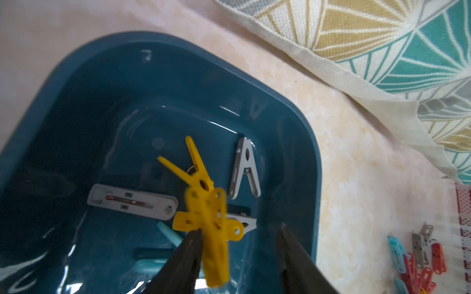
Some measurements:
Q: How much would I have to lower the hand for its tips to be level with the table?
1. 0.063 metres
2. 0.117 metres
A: 1
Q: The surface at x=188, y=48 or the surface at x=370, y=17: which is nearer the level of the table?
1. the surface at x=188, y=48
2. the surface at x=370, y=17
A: 1
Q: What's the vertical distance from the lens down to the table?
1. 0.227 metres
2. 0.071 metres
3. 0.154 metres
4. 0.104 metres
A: 3
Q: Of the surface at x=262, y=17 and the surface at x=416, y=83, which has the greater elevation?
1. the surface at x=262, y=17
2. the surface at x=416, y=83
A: 2
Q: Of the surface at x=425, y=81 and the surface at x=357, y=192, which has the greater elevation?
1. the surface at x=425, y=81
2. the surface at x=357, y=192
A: 1
